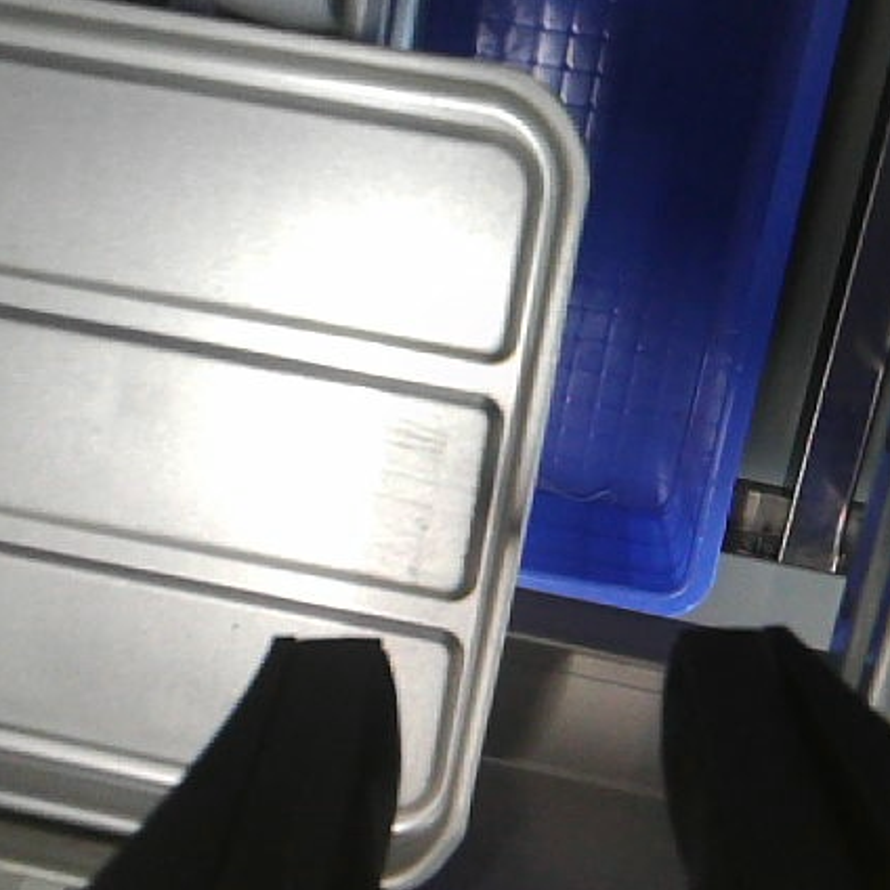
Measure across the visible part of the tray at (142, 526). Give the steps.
True size ≈ 13.2 cm
Edges: (93, 826), (226, 23)
Size in the image = √((226 − 93)² + (826 − 23)²) = 814 px
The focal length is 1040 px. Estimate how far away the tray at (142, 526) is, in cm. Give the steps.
Depth = focal length × true size ÷ size in the image = 1040 × 13.2 ÷ 814 = 16.9 cm
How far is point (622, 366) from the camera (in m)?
0.650
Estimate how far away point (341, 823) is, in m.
0.079
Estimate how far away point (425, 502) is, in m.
0.164
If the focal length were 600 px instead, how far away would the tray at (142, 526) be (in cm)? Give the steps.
Depth = focal length × true size ÷ size in the image = 600 × 13.2 ÷ 814 = 9.7 cm
